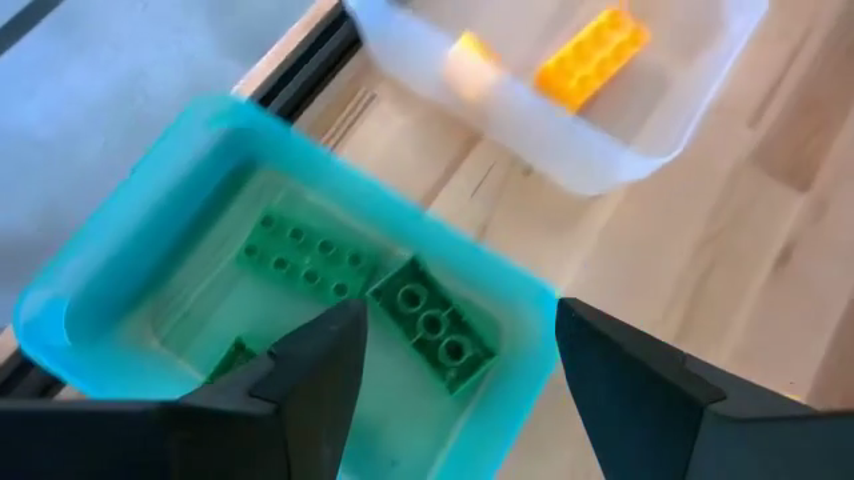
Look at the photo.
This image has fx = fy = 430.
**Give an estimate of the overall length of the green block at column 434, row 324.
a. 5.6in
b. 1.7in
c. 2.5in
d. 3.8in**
c

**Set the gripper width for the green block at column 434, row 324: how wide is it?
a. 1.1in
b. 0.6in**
a

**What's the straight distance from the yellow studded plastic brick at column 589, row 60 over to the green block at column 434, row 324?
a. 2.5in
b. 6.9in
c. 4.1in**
b

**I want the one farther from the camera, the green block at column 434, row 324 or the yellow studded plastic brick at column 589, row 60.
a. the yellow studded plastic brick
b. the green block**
a

